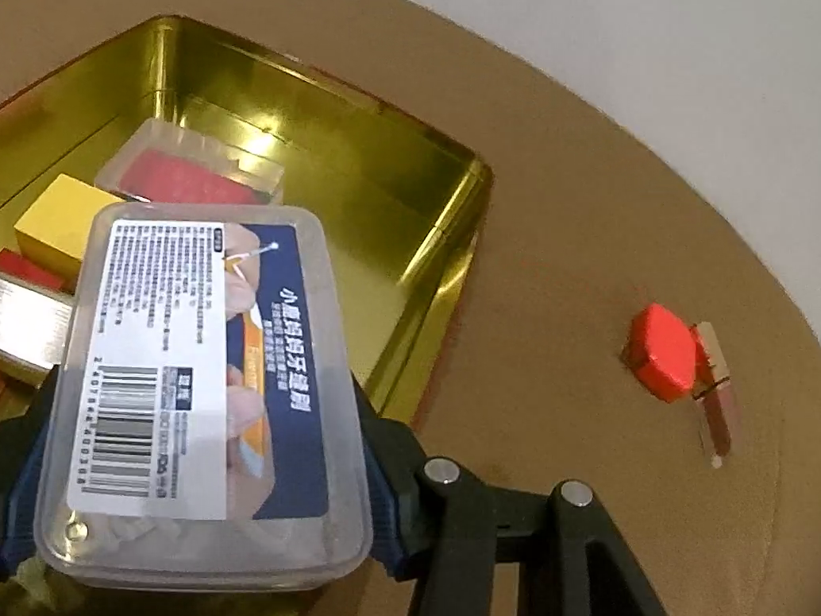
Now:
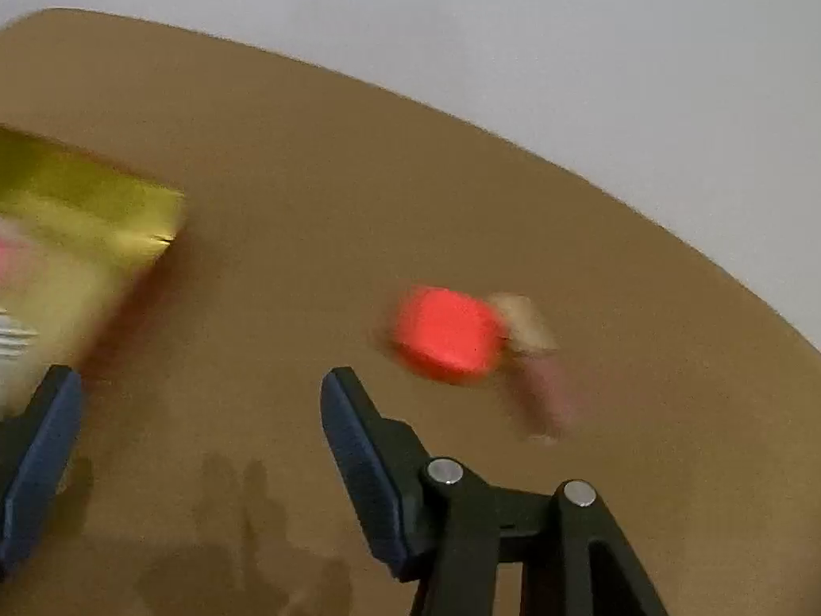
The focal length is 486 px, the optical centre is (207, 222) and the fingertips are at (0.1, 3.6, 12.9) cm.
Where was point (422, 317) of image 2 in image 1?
[656, 337]
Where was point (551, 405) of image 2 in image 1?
[728, 430]
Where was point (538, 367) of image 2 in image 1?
[720, 392]
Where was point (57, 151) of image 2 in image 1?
[290, 73]
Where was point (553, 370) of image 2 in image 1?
[727, 397]
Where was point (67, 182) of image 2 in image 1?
[293, 115]
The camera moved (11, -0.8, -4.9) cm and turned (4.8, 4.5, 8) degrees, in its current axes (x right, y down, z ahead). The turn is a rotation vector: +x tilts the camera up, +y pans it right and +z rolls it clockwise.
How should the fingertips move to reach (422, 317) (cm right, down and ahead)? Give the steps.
Match in image 1: (656, 337)
Lens distortion: too large to triangulate
Depth: about 21.8 cm
Right of the camera: about 10.6 cm
Down from the camera: about 4.6 cm
From the fingertips = (right, down, depth) - fingertips = (10.6, 4.6, 21.8) - (0.1, 3.6, 12.9) = (10.5, 1.0, 8.9) cm
Between the fingers? no
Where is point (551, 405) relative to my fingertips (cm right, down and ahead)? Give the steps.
Match in image 1: (728, 430)
Lens distortion: too large to triangulate
Depth: about 17.7 cm
Right of the camera: about 16.5 cm
Down from the camera: about 8.8 cm
From the fingertips = (right, down, depth) - fingertips = (16.5, 8.8, 17.7) - (0.1, 3.6, 12.9) = (16.4, 5.2, 4.8) cm
Between the fingers? no
